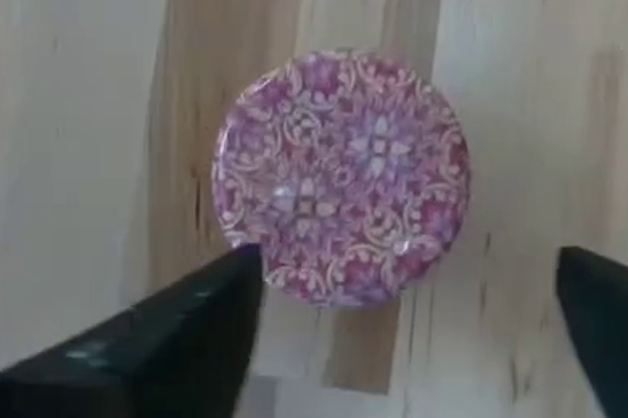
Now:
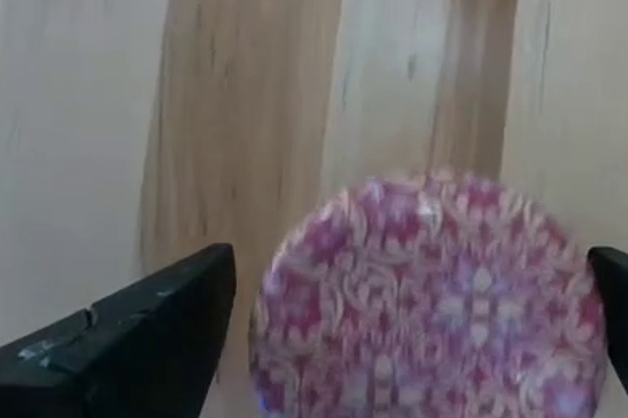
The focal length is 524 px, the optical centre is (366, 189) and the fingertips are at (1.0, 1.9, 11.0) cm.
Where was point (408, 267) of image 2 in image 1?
[330, 114]
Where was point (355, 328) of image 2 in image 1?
[288, 157]
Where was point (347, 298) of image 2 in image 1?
[284, 134]
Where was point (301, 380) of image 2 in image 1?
[247, 190]
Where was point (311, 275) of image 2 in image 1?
[260, 116]
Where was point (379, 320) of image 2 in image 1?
[306, 152]
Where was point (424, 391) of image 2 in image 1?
[335, 205]
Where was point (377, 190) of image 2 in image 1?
[312, 58]
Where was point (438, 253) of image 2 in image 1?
[351, 104]
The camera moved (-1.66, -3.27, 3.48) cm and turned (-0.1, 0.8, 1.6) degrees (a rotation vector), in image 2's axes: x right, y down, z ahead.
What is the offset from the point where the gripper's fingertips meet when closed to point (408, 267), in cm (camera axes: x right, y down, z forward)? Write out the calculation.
Same point in image 1: (330, 114)
Lens distortion: small
Corrected for the turn = (330, 114) rotated by (0.1, -0.8, -1.6) degrees = (321, 114)
Shift in y = 114 − 267 = -153 px
Pixels from centre = 114 − 189 = -75 px
Depth = (focal length × move down − pixels from centre × move ahead) / shift = (524 × (-3.27) − (-75) × 3.48) / (-153) = (-1713.48 − (-261)) / (-153) = -1452.48 / (-153) = 9.5 cm
Right of the camera = (x − centre x) × depth / focal length = (408 − 366) × 9.5 / 524 = 0.8 cm
Down from the camera = (y − centre y) × depth / focal length = (267 − 189) × 9.5 / 524 = 1.4 cm
From the fingertips = (right, down, depth) − fingertips = (0.8, 1.4, 9.5) − (1.0, 1.9, 11.0) = (-0.2, -0.5, -1.5) cm
Between the fingers? yes
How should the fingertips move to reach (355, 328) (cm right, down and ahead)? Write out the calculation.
Same point in image 1: (288, 157)
Lens distortion: small
Corrected for the turn = (288, 157) rotated by (0.1, -0.8, -1.6) degrees = (280, 158)
Shift in y = 158 − 328 = -170 px
Pixels from centre = 158 − 189 = -31 px
Depth = (focal length × move down − pixels from centre × move ahead) / shift = (524 × (-3.27) − (-31) × 3.48) / (-170) = (-1713.48 − (-107.88)) / (-170) = -1605.6 / (-170) = 9.4 cm
Right of the camera = (x − centre x) × depth / focal length = (355 − 366) × 9.4 / 524 = -0.2 cm
Down from the camera = (y − centre y) × depth / focal length = (328 − 189) × 9.4 / 524 = 2.5 cm
From the fingertips = (right, down, depth) − fingertips = (-0.2, 2.5, 9.4) − (1.0, 1.9, 11.0) = (-1.2, 0.6, -1.6) cm
Between the fingers? yes
